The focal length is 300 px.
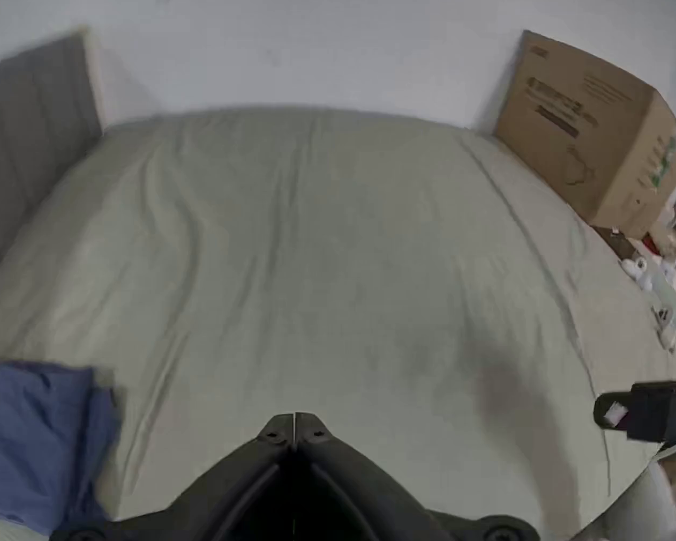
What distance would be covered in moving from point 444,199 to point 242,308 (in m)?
0.473

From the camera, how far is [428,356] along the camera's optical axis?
1.135 ft

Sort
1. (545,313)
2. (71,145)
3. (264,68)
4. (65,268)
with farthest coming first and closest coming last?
1. (264,68)
2. (71,145)
3. (545,313)
4. (65,268)

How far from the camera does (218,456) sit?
23.0cm

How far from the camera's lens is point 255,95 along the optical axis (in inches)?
34.63

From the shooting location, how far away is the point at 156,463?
8.25 inches

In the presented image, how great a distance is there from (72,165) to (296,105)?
28.50 inches

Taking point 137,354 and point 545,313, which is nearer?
point 137,354

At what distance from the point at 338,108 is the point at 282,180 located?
580 millimetres

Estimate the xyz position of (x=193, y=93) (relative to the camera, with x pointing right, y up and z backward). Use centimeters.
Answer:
(-44.8, 59.3, -81.4)

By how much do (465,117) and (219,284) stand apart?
116.2 cm

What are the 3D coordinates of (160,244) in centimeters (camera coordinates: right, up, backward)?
(-26.3, 4.2, -40.4)

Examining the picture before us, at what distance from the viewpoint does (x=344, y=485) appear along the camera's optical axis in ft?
0.207

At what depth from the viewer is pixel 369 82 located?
92.7cm

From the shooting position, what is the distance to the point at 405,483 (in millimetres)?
242

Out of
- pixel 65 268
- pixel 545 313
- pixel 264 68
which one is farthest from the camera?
pixel 264 68

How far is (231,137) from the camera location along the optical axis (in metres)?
0.695

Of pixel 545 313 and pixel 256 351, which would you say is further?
pixel 545 313

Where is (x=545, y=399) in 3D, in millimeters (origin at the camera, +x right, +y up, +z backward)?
(279, -160, -323)

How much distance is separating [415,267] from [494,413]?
23.1 cm

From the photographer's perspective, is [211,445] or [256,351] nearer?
[211,445]

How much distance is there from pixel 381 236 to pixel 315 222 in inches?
4.23

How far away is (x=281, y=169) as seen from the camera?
0.595 m
